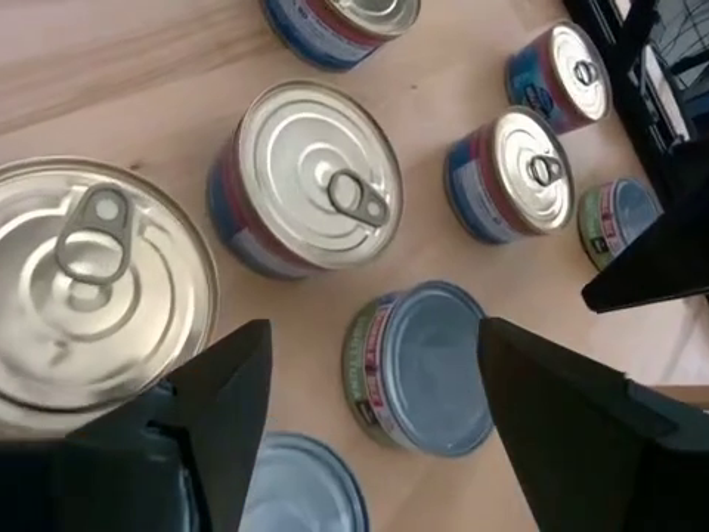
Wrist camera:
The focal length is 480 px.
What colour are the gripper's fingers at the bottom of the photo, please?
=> Black.
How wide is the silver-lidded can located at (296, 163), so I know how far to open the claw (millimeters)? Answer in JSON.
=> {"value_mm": 93}
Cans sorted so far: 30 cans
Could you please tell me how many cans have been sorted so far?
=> So far, 30 cans have been sorted.
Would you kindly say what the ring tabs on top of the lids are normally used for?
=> They are normally pulled to open the lids without a can opener.
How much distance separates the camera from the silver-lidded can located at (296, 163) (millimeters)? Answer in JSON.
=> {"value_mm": 206}
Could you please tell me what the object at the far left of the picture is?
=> It is a metal can with a pull-tab lid.
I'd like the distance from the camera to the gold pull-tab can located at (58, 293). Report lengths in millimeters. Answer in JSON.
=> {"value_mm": 145}
